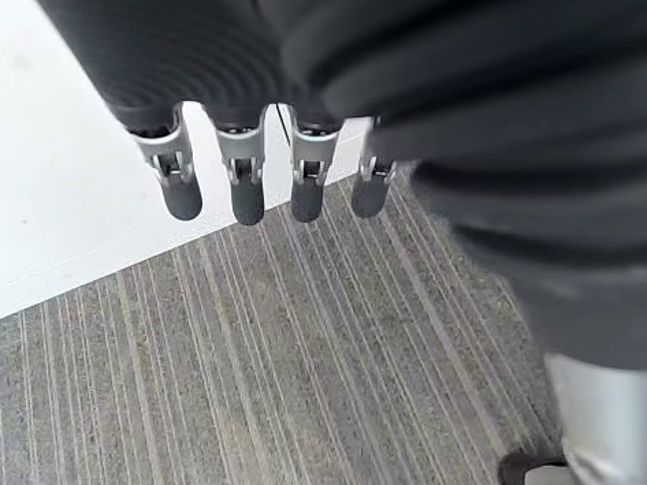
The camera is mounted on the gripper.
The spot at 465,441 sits 539 mm from the camera.
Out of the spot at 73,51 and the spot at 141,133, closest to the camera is the spot at 73,51.
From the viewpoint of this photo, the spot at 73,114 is 404 mm away.
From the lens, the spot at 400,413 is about 557 mm away.
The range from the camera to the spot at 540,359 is 557 mm.
